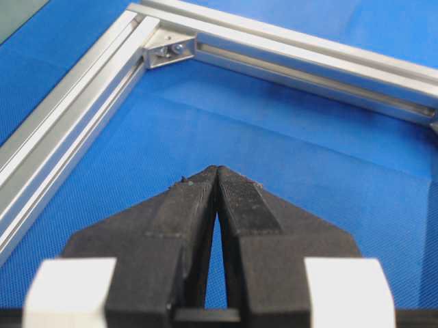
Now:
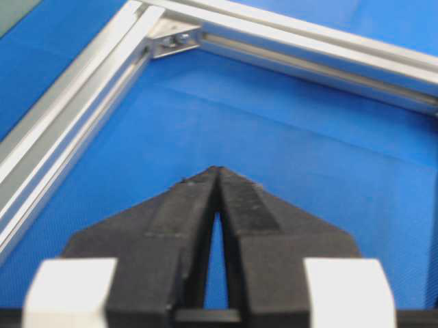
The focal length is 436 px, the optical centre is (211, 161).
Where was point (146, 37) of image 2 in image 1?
[141, 47]
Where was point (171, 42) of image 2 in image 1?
[166, 52]
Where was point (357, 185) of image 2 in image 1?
[350, 195]
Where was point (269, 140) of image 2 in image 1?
[262, 149]
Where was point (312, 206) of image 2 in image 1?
hidden
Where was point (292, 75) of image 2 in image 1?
[286, 85]
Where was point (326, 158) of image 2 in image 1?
[319, 168]
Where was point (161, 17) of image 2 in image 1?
[156, 27]
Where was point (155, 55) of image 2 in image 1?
[150, 65]
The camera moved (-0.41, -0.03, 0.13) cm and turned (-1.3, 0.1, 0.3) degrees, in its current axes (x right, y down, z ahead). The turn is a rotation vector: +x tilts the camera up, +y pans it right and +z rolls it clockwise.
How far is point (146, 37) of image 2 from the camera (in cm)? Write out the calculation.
In image 1: (141, 47)
Lens distortion: small
With the camera's turn undone = (141, 47) rotated by (1.3, -0.1, -0.3) degrees = (139, 37)
Parallax in x = 139 - 146 = -7 px, too small to triangulate
Estimated depth ≈ 28.7 cm
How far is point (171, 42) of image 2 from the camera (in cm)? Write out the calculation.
In image 1: (166, 52)
Lens distortion: small
With the camera's turn undone = (166, 52) rotated by (1.3, -0.1, -0.3) degrees = (164, 42)
Parallax in x = 164 - 171 = -7 px, too small to triangulate
Estimated depth ≈ 29.7 cm
